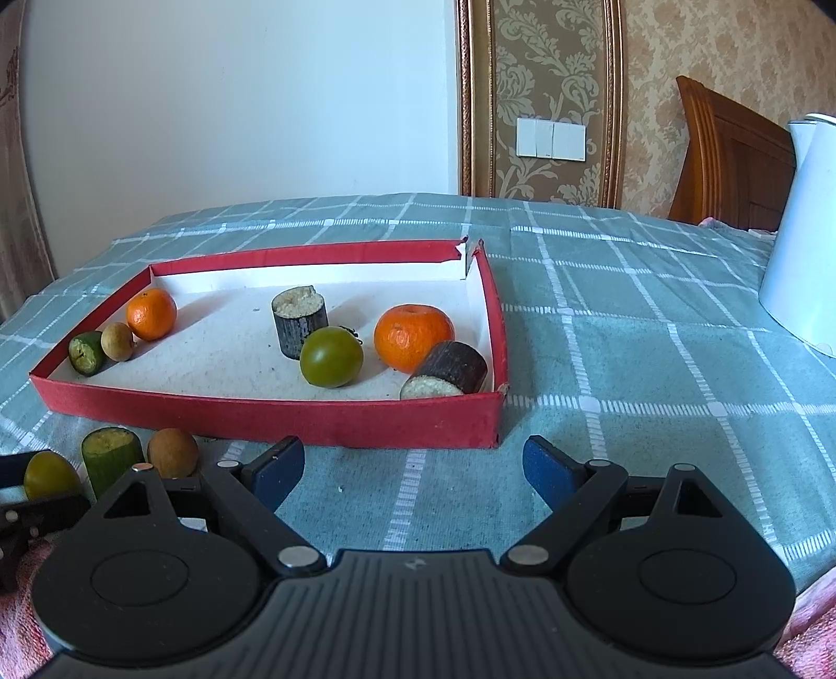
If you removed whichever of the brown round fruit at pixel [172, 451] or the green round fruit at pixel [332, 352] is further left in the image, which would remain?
the green round fruit
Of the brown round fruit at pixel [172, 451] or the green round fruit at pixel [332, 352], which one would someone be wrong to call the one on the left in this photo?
the green round fruit
